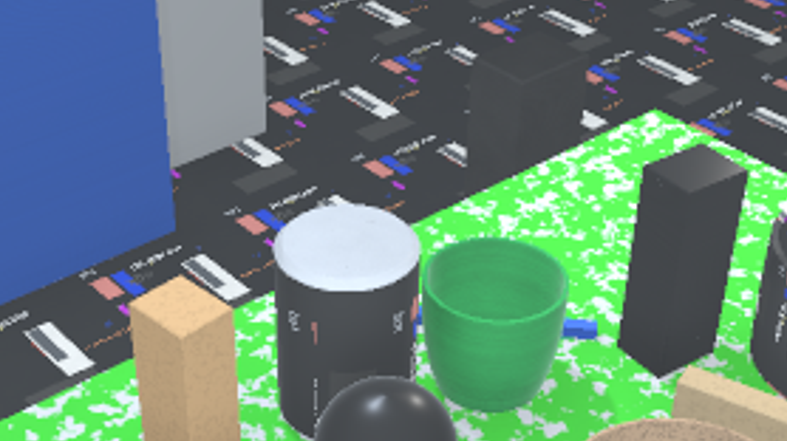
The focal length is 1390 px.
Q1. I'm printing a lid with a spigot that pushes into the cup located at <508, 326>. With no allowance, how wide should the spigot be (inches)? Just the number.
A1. 2.9

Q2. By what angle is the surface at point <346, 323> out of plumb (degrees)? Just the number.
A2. 0

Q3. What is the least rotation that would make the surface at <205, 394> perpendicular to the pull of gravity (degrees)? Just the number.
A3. 90

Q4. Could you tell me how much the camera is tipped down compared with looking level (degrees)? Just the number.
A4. 34

